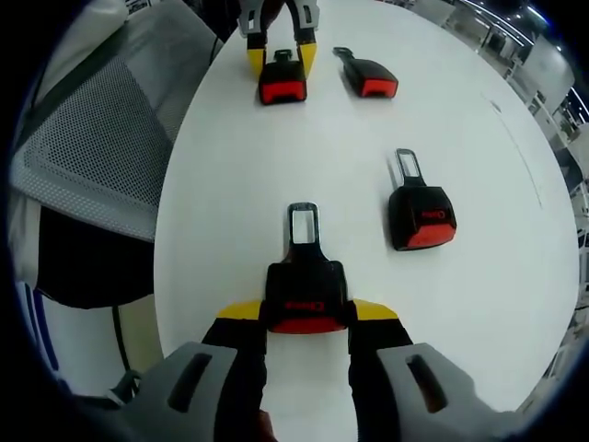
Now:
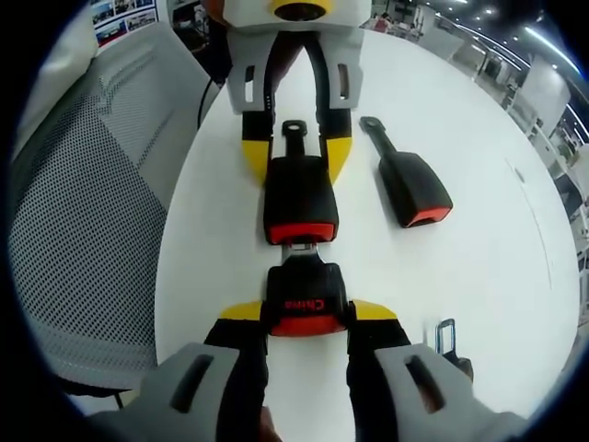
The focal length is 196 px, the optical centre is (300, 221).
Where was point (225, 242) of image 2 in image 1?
[231, 110]
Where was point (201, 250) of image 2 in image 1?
[212, 117]
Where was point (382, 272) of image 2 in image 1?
[344, 119]
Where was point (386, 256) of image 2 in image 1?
[347, 111]
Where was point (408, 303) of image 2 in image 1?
[369, 139]
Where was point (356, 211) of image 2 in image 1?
[325, 90]
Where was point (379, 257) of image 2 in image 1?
[342, 111]
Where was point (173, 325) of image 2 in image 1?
[182, 165]
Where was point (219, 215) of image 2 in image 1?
[227, 99]
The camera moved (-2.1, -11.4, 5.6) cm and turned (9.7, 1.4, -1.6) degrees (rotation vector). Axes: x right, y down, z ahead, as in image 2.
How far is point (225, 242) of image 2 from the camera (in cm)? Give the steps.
In image 1: (231, 110)
Lens distortion: too large to triangulate
Depth ≈ 15.1 cm
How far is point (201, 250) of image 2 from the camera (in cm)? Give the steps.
In image 1: (212, 117)
Lens distortion: too large to triangulate
Depth ≈ 14.7 cm
